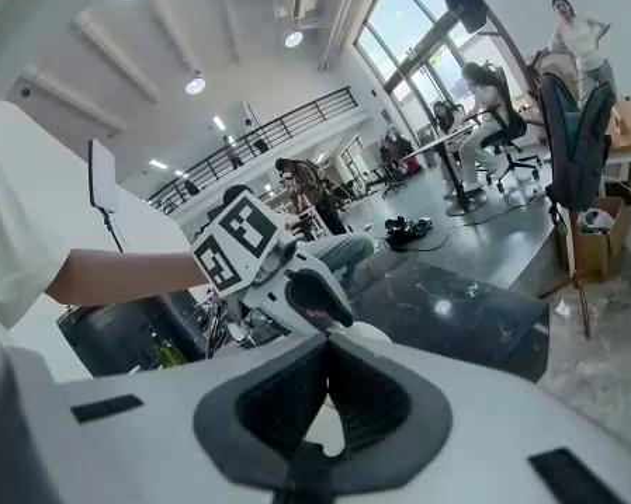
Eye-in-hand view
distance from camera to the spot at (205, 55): 395 cm.
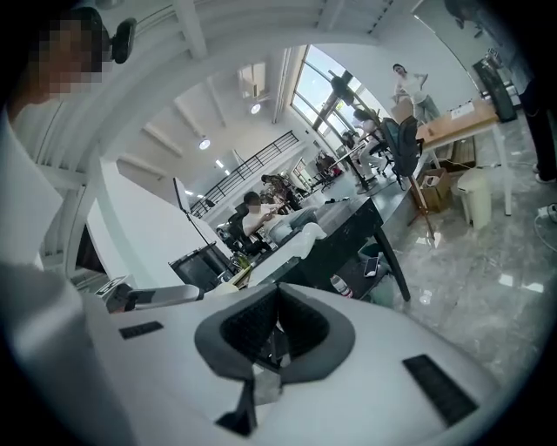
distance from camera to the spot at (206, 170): 597 cm.
